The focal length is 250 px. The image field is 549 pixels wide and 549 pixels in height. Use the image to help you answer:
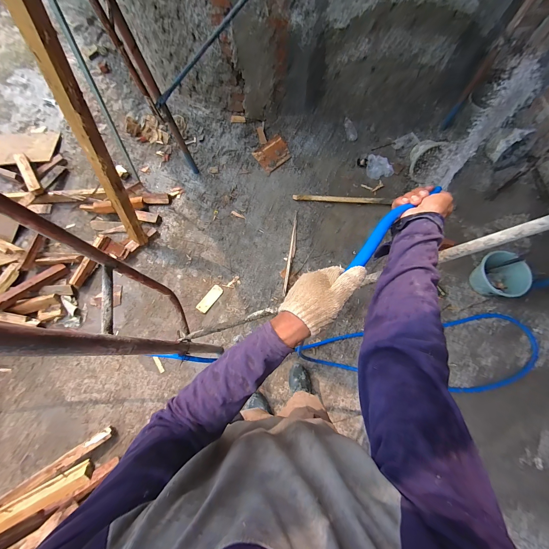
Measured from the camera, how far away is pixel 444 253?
18.29 inches

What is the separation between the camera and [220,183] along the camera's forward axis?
5.786 feet

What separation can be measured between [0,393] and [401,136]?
9.648 feet

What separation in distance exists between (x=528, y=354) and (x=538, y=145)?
1.395 meters

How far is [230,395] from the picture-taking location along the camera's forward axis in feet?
1.139

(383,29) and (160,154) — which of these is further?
(160,154)

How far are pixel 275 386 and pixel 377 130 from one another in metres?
2.000

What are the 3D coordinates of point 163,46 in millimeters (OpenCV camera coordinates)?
(-693, -1418, 1568)

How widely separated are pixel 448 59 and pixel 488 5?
0.273m

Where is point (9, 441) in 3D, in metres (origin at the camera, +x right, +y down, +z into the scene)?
(-1.396, 0.882, 1.326)

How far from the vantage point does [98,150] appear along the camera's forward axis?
1122 millimetres

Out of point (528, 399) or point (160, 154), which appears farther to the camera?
point (160, 154)

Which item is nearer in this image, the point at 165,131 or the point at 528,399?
the point at 528,399

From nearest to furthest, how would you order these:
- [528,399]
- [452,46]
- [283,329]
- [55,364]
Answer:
[283,329]
[528,399]
[55,364]
[452,46]

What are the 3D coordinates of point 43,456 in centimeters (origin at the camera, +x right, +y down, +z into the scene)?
(-119.1, 93.8, 130.1)

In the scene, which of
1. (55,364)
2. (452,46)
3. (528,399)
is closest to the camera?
(528,399)

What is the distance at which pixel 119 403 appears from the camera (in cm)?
135.7

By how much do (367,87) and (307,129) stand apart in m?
0.471

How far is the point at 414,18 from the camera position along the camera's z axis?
1440mm

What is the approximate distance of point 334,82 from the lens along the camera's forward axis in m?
1.677

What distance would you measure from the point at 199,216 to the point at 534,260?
208.7 cm

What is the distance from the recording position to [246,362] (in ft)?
1.131

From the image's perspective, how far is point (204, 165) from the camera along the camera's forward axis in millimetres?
1802
